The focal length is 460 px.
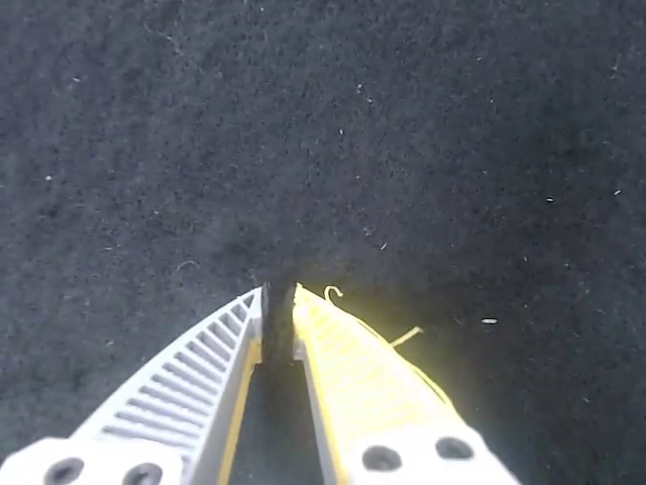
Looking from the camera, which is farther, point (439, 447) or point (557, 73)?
point (557, 73)

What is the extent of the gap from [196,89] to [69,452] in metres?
0.094

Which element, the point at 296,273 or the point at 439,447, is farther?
the point at 296,273

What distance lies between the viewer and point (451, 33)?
0.136 metres

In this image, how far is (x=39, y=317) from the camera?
123mm

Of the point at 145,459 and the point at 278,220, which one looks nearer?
the point at 145,459

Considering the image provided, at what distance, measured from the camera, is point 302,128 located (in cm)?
13.2

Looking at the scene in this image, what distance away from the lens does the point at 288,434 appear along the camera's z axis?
0.421ft

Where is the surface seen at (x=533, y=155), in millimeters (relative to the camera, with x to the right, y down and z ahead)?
(66, -24, 137)

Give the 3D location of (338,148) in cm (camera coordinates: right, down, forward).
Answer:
(0.8, -2.5, 13.2)

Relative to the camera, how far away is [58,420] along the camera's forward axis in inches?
4.85

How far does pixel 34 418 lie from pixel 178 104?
0.093 meters

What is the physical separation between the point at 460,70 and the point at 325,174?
5.1 cm

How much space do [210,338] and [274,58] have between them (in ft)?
0.262

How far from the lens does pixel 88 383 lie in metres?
0.124

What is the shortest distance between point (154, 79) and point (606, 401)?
0.161 meters

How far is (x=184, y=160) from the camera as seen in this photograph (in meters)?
0.128

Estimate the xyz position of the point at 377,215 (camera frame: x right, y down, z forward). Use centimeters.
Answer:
(1.9, -0.6, 13.2)

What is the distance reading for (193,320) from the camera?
127mm

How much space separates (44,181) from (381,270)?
9.6cm

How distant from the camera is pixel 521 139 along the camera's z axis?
0.137 metres
